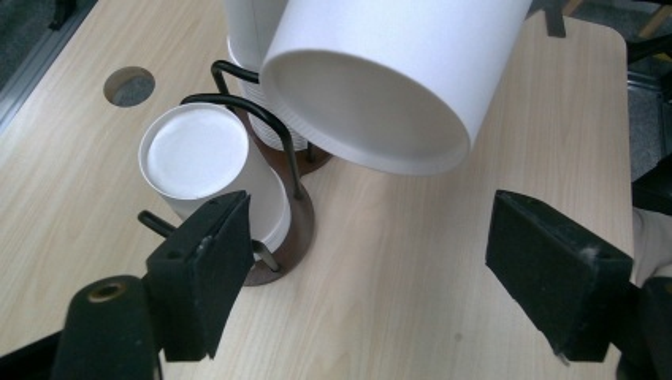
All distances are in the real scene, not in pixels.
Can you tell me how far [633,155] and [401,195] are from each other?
1.228m

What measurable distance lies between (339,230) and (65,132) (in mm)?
281

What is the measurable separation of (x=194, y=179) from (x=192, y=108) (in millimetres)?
41

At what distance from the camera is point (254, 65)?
0.221 m

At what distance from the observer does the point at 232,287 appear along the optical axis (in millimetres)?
83

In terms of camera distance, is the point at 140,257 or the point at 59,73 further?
the point at 59,73

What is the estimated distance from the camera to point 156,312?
2.60 inches

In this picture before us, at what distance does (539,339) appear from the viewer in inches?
11.25

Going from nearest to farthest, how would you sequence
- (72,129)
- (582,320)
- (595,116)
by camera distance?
1. (582,320)
2. (72,129)
3. (595,116)

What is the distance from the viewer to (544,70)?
1.270 ft

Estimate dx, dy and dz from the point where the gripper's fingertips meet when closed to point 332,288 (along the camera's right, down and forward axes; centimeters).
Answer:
(-1.3, 7.6, 17.9)

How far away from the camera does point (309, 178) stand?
0.325m

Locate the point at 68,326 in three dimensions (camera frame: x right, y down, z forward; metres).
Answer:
(-0.043, 0.022, 0.055)

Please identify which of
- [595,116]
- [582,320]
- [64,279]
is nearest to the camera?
[582,320]

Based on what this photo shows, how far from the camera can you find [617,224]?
0.327 meters

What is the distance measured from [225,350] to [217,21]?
340 mm

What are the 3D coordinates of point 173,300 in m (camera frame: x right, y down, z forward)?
(-0.031, 0.021, 0.066)

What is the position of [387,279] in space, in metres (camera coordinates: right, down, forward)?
(0.044, 0.077, 0.297)

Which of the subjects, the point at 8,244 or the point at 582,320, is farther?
the point at 8,244

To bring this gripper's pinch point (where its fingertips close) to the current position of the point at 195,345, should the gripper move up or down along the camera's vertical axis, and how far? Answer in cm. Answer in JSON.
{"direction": "down", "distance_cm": 2.4}

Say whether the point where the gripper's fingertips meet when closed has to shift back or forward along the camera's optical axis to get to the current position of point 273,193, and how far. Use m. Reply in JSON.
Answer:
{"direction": "forward", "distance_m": 0.115}

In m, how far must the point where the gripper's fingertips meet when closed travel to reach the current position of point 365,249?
0.198

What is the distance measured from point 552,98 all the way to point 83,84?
0.495m

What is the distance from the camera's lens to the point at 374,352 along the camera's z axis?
27.7 cm

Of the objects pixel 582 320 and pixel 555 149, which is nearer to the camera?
pixel 582 320

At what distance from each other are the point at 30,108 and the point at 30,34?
3.733 feet

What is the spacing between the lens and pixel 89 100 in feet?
1.123
